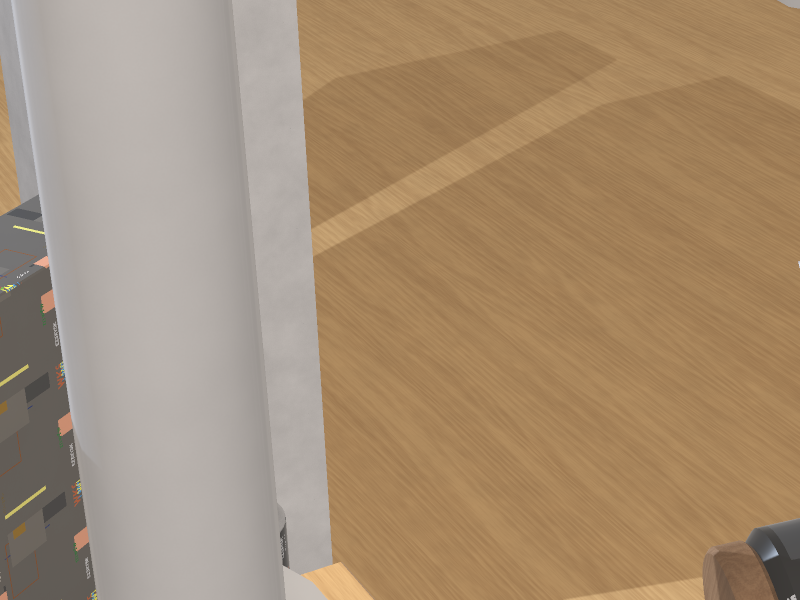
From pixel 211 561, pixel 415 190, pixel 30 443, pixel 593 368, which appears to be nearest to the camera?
pixel 211 561

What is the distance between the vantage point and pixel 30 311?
2.791ft

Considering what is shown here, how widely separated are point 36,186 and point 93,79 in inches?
69.89

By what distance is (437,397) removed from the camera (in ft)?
8.554

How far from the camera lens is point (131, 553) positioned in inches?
30.61

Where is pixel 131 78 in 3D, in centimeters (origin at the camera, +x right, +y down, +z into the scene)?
(-9.7, -8.0, 68.2)

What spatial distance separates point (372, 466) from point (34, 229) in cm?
158.7

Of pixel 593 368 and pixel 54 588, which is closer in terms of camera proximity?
pixel 54 588

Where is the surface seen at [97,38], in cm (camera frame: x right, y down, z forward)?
(-10.8, -9.3, 67.4)

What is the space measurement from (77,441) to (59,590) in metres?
0.158

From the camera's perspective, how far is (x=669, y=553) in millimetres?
2252

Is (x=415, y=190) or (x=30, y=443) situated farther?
(x=415, y=190)

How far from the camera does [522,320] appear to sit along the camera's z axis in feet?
9.197

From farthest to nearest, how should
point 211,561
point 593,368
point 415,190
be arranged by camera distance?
1. point 415,190
2. point 593,368
3. point 211,561

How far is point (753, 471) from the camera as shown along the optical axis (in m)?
2.407

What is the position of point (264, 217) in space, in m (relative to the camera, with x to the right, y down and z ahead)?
(-0.137, -0.083, 1.908)

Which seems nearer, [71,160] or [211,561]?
[71,160]

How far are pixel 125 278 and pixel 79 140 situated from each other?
0.186 feet

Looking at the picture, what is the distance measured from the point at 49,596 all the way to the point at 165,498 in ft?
0.569

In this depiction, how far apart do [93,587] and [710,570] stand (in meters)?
0.350

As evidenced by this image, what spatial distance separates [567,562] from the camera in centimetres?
224.3

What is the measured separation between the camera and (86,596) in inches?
36.72

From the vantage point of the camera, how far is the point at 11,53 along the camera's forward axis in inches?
93.33
